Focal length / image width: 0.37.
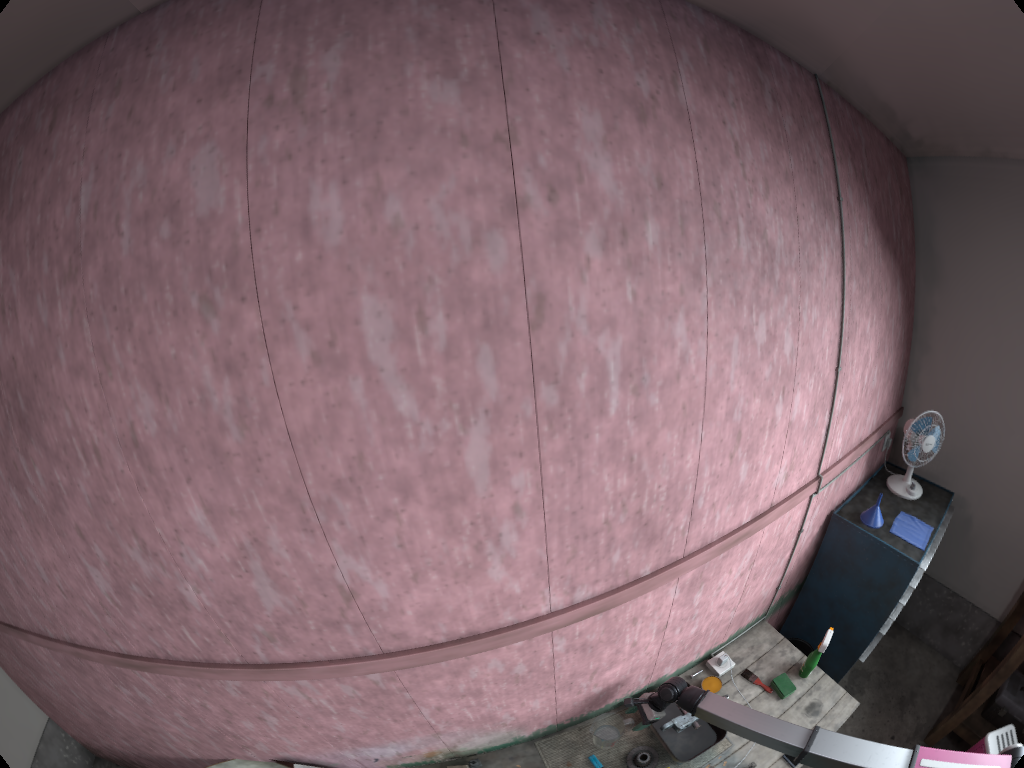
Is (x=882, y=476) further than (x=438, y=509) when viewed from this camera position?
Yes

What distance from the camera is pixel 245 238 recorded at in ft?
1.25

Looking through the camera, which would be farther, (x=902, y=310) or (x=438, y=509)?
(x=902, y=310)

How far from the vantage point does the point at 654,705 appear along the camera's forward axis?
780 millimetres

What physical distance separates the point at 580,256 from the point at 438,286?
209 millimetres

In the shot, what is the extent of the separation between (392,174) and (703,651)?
1649 millimetres

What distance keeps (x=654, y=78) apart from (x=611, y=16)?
14.3 centimetres

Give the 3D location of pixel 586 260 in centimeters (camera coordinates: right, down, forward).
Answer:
(10.9, -18.1, 53.0)

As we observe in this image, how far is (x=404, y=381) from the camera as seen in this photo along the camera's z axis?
49.6 cm

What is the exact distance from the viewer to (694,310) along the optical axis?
61.4cm

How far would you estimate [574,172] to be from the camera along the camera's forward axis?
0.49 meters

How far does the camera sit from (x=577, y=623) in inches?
29.08

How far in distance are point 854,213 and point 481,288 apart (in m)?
1.18

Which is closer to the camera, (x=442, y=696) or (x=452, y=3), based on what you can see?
(x=452, y=3)

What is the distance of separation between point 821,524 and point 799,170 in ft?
4.26

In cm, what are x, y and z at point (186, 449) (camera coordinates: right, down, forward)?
(-48.1, 9.7, 41.3)

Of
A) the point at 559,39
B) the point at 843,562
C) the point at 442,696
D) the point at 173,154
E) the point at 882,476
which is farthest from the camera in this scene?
the point at 882,476

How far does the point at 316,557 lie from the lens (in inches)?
20.32

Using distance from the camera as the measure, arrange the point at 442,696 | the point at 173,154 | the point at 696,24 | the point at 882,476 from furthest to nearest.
the point at 882,476, the point at 442,696, the point at 696,24, the point at 173,154

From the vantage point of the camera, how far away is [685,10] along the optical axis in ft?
1.49

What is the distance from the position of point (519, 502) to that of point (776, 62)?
1197mm

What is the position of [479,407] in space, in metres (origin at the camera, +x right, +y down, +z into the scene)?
(-0.046, 0.033, 0.538)

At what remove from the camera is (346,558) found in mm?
532
